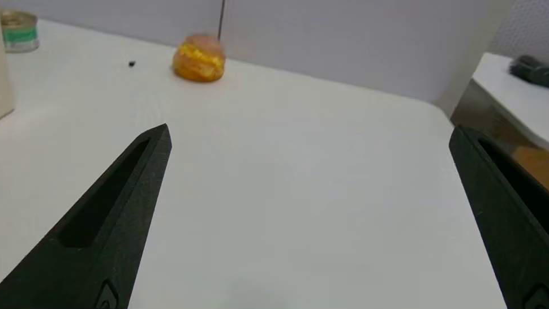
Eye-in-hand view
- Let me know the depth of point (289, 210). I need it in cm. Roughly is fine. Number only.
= 35
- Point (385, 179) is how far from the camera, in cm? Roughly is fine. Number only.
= 42
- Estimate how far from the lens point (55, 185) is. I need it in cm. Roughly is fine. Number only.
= 31
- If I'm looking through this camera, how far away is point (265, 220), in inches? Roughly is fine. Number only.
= 13
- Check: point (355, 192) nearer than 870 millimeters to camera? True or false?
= True.
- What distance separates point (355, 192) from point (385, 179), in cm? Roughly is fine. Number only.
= 5
